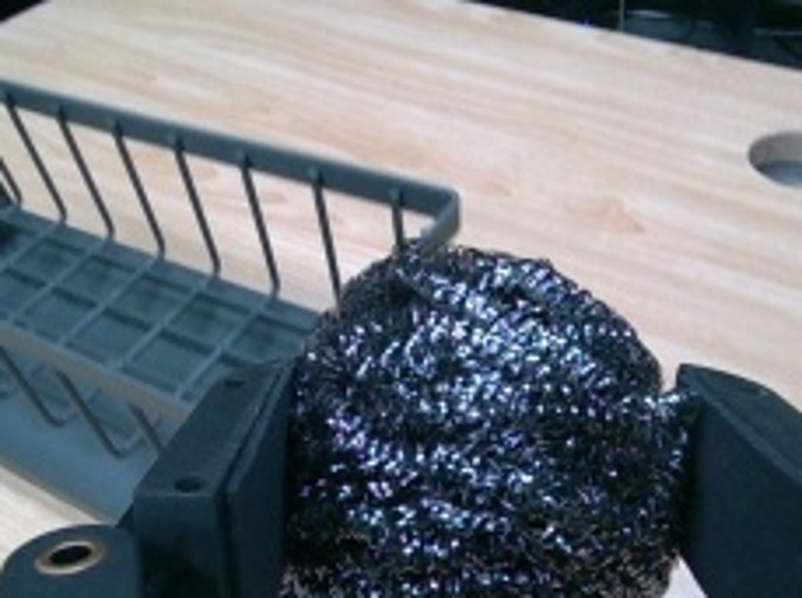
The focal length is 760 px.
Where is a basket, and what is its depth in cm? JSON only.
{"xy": [61, 253], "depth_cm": 30.5}
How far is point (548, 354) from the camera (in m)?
0.085
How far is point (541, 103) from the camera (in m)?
0.424
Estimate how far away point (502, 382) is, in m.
0.083
